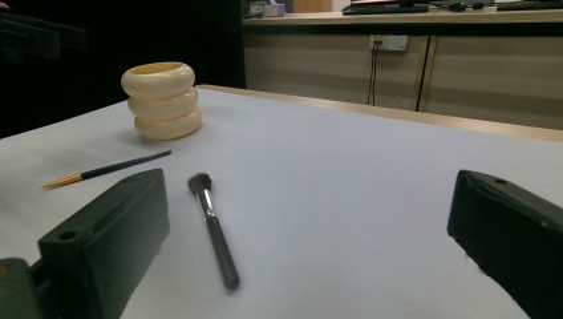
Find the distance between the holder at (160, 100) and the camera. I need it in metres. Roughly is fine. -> 0.40 m
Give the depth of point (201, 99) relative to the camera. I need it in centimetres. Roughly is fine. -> 61 cm
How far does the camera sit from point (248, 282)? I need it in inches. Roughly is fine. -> 8 in
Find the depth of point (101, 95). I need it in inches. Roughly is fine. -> 37 in
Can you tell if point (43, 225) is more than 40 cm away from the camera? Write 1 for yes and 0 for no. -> 0
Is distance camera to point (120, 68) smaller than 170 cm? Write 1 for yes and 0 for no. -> 1
